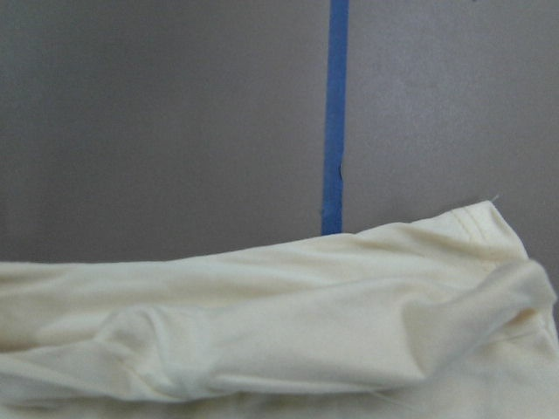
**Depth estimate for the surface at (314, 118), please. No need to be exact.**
0.21 m

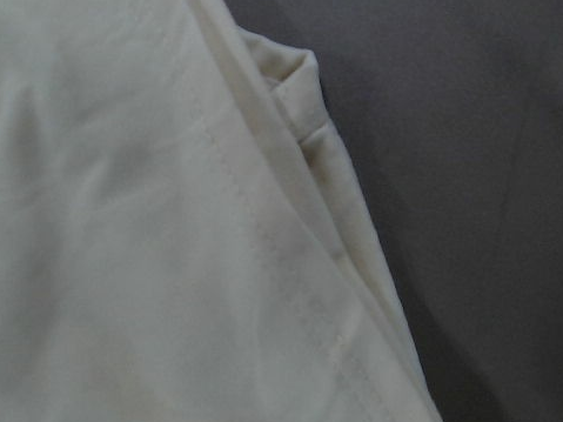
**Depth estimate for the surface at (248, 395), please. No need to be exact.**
0.17 m

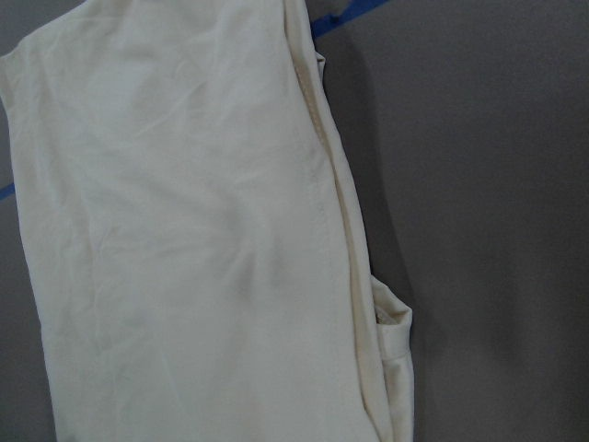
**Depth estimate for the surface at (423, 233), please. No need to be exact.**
0.21 m

